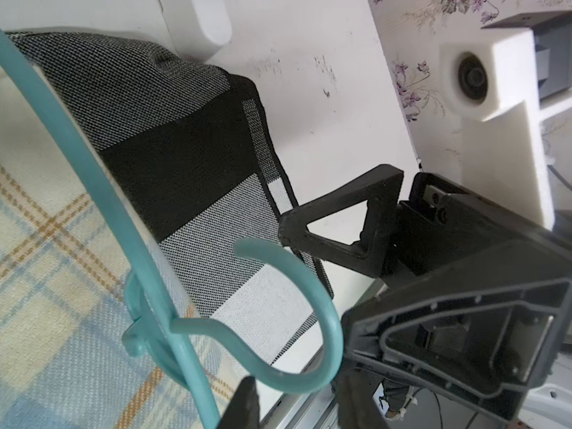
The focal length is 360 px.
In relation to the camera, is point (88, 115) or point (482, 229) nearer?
point (482, 229)

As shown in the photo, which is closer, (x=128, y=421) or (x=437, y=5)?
(x=128, y=421)

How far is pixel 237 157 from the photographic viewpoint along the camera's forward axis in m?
0.324

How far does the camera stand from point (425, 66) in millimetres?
598

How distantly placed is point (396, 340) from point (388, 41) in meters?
0.611

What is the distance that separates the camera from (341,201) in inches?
7.69

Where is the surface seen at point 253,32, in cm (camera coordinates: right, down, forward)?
(-3.4, -17.9, 36.4)

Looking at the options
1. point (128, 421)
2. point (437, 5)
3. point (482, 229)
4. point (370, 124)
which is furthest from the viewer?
point (437, 5)

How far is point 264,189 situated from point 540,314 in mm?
255

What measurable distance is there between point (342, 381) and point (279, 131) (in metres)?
0.314

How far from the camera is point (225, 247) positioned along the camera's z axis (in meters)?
0.317

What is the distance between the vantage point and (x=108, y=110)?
0.258 m

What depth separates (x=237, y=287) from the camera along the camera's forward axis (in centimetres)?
32.5

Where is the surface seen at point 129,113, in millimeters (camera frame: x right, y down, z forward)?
(-115, -70, 265)

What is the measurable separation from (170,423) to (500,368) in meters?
0.199

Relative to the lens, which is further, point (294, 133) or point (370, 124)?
point (370, 124)

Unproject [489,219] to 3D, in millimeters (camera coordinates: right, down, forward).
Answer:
(92, 2, 157)

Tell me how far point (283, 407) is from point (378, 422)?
0.318m

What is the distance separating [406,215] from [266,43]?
0.256 meters

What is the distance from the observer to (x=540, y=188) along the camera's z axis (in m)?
0.149

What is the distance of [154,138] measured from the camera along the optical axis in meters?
0.275

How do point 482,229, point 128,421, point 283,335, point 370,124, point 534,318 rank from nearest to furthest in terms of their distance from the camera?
point 534,318 → point 482,229 → point 128,421 → point 283,335 → point 370,124

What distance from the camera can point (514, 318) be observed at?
131 mm
